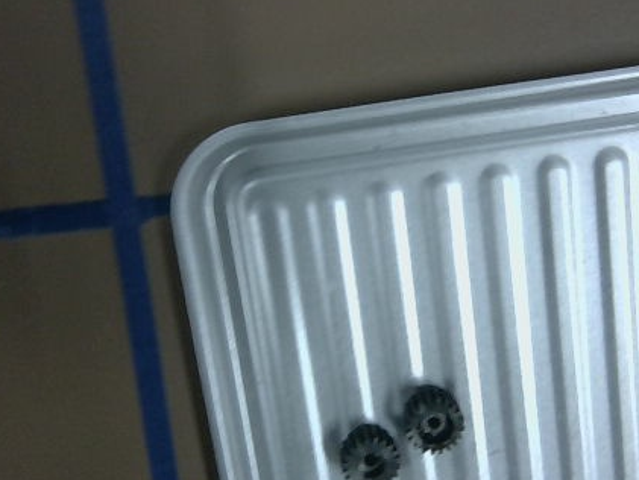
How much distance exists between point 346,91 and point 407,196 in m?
0.042

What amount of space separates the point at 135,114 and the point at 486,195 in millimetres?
125

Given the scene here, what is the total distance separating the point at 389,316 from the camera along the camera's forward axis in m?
0.257

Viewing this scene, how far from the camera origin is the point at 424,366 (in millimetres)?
261

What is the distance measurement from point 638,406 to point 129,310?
0.194 metres

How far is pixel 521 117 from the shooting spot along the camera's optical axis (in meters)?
0.242

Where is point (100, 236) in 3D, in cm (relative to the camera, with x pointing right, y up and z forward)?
(-7.7, 0.1, 25.6)

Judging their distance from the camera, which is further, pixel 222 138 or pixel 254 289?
pixel 254 289

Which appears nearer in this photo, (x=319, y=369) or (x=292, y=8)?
(x=292, y=8)

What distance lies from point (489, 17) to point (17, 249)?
0.183 meters

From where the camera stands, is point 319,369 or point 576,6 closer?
point 576,6

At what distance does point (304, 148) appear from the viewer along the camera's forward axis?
247 mm

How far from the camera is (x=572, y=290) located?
253mm

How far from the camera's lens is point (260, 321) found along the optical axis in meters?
0.259

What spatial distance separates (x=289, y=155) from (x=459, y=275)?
7.5 centimetres

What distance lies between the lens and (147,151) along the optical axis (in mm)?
249

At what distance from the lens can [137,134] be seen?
0.249 m

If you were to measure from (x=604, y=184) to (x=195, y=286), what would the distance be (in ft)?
0.488

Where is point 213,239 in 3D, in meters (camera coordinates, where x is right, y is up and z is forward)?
(-0.037, 0.000, 0.253)

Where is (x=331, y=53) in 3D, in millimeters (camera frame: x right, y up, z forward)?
(4, 63, 242)

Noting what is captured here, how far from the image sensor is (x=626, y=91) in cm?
23.9
